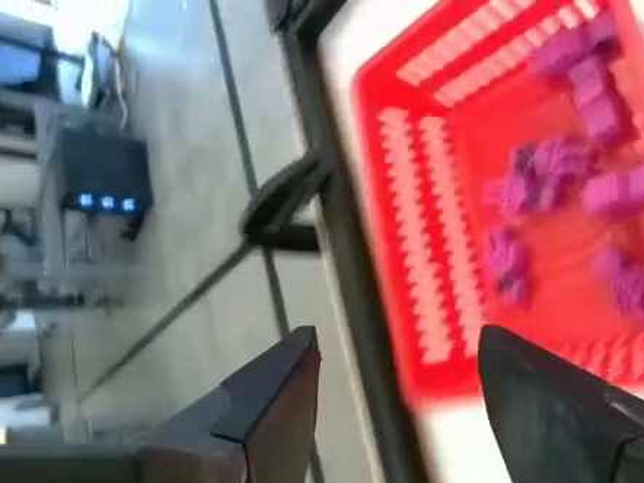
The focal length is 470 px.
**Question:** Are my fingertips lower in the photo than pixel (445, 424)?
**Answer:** no

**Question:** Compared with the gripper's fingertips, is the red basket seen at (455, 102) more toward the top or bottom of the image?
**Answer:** top

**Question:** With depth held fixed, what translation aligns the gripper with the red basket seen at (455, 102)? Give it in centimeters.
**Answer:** 3.8 centimetres to the right; 5.2 centimetres up

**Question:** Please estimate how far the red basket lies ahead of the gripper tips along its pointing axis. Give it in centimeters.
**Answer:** 14.4 centimetres

